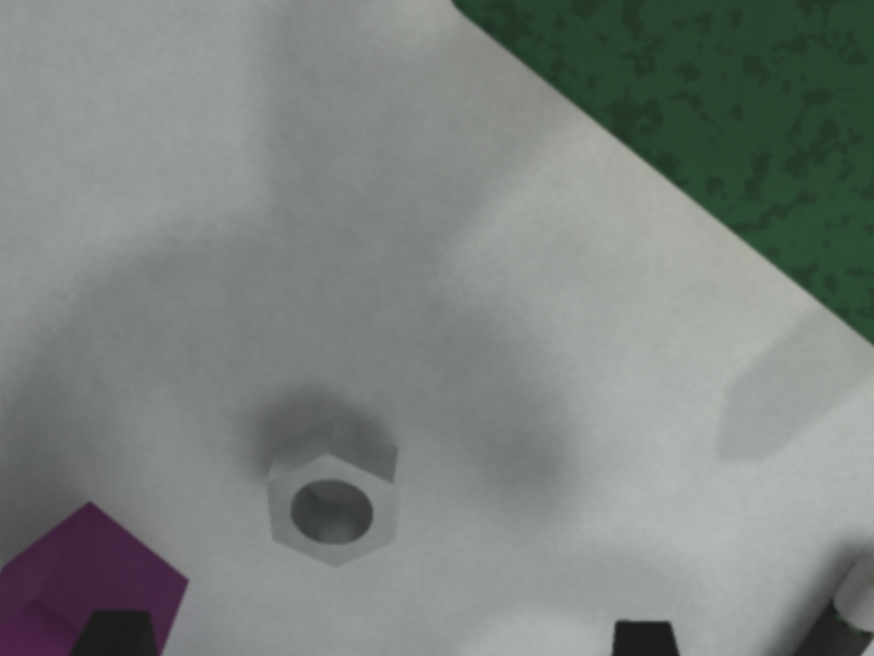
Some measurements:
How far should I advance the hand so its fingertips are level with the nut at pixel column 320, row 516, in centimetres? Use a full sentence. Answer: In the gripper's forward direction, the gap from the tips to the nut at pixel column 320, row 516 measures 1.8 centimetres.
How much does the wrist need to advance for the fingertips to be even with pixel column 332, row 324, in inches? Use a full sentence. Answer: Measured along the approach axis, the fingertips are short of pixel column 332, row 324 by 0.9 inches.
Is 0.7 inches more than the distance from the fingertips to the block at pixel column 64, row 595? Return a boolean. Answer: False
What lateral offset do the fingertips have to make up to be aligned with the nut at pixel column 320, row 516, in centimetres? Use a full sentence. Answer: The lateral move that lines the hand up with the nut at pixel column 320, row 516 is 1.0 centimetres left.
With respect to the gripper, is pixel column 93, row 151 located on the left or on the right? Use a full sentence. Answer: To center on pixel column 93, row 151, the arm must translate left.
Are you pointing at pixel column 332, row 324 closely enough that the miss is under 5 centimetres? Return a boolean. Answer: True
